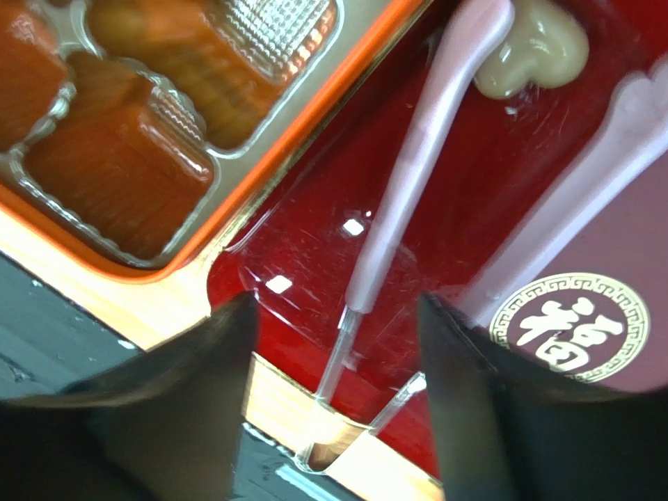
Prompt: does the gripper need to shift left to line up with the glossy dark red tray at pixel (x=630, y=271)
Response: No

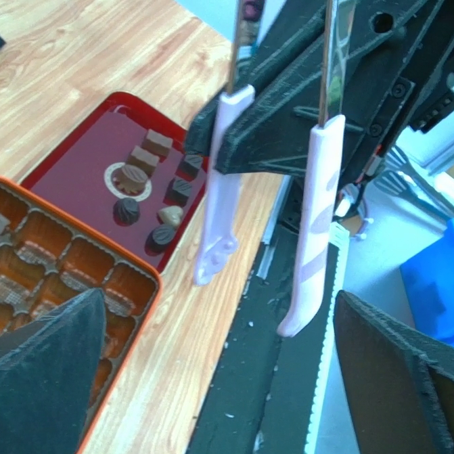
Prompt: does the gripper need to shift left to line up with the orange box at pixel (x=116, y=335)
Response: Yes

